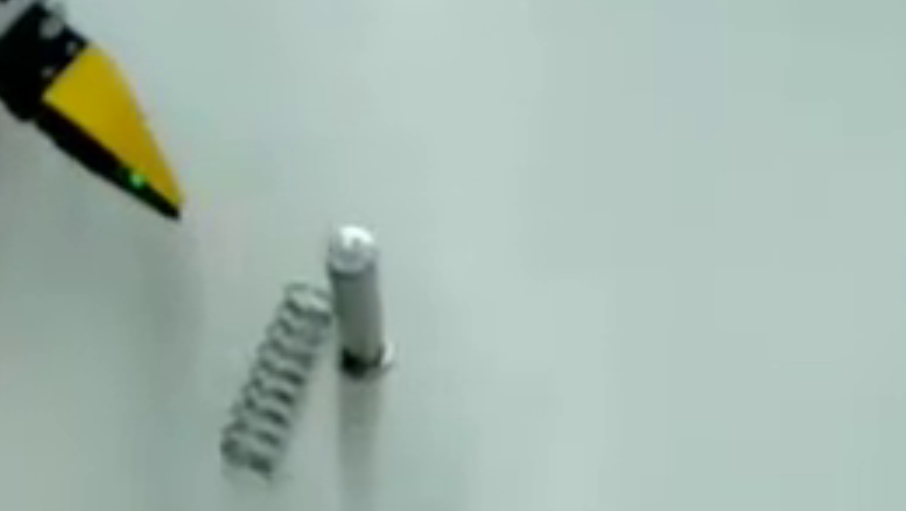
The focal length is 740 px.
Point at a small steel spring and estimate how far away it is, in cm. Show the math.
Pixel: (292, 348)
Endpoints: (244, 467), (312, 287)
Size in pixels = √((312 − 244)² + (467 − 287)²) = 192 px
Physical size ≈ 5.5 cm
Distance = focal length × physical size / size in pixels = 740 × 5.5 / 192 = 21.2 cm
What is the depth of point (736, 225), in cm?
23.8
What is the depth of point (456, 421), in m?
0.200
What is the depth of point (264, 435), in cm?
19.0
